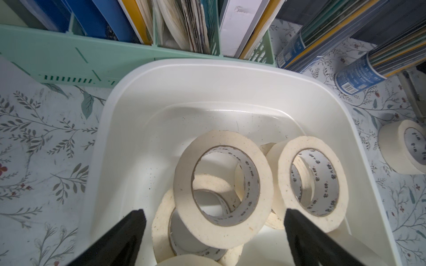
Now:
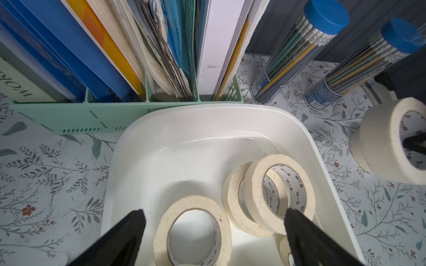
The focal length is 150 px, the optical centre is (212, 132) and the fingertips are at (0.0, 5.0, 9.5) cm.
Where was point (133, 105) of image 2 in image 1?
[135, 48]
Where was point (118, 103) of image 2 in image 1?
[114, 41]
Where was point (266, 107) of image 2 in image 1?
[302, 76]
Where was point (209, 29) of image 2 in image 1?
out of view
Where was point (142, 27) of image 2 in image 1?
out of view
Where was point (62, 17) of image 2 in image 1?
out of view
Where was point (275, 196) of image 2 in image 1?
[297, 185]
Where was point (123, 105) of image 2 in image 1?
[122, 46]
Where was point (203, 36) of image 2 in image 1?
out of view
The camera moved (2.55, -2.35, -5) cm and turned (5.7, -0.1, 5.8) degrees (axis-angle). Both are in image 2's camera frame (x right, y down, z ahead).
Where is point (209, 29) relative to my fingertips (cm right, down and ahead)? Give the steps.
In image 1: out of view, so can't triangulate
Depth ≈ 19.2 cm
Right of the camera ≈ -0.5 cm
Down from the camera ≈ -12.4 cm
Offset = (right, down, depth) - fingertips = (-0.5, -12.4, 19.2) - (0.0, 5.0, 9.5) = (-0.5, -17.4, 9.7) cm
If I closed now, would that point be between the fingertips? no
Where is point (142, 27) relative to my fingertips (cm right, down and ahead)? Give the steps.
In image 1: out of view, so can't triangulate
Depth ≈ 15.9 cm
Right of the camera ≈ -7.5 cm
Down from the camera ≈ -10.6 cm
Offset = (right, down, depth) - fingertips = (-7.5, -10.6, 15.9) - (0.0, 5.0, 9.5) = (-7.5, -15.6, 6.4) cm
If I closed now, would that point be between the fingertips? no
